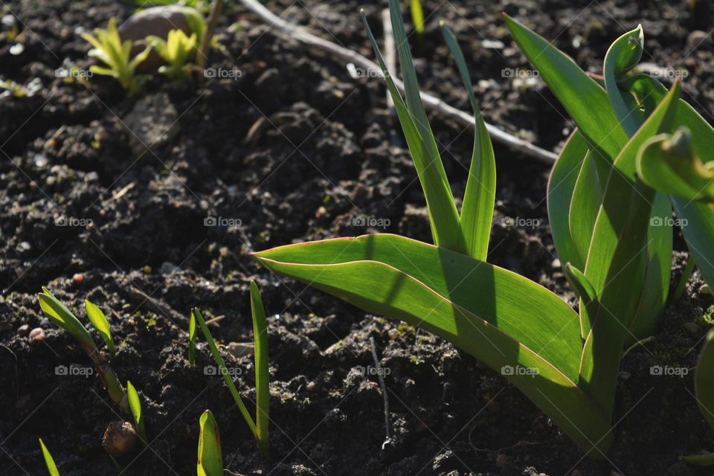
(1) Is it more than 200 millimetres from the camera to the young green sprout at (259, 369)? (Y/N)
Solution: Y
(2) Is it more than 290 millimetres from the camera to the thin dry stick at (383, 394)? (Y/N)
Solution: Y
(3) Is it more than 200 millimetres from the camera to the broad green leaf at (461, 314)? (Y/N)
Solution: Y
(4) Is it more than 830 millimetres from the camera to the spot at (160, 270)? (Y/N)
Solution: N
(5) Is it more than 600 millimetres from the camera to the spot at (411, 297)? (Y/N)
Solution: N
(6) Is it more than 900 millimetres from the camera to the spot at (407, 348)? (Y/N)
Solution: N
